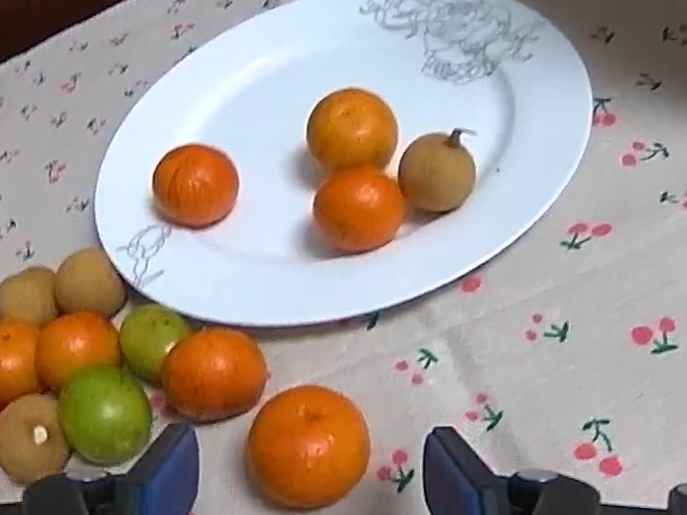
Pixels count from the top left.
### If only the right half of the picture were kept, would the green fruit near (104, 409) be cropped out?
yes

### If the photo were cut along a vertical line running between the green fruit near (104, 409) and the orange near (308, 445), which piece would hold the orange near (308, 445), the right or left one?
right

